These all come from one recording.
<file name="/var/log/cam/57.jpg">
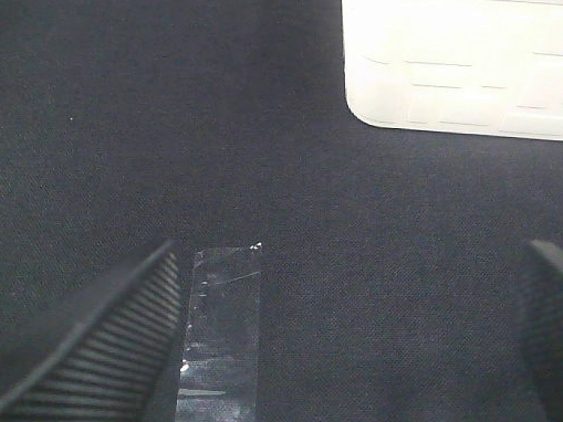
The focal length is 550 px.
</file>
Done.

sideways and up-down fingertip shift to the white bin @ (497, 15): right: 9.7 cm, up: 2.1 cm
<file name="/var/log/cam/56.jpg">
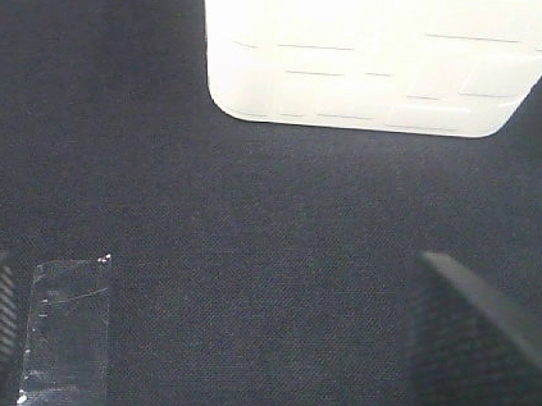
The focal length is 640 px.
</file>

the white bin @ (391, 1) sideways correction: right: 10.3 cm
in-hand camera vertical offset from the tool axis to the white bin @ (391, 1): up: 1.4 cm
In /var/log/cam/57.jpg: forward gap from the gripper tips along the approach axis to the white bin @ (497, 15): 24.4 cm
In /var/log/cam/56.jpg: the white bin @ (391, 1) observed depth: 34.9 cm
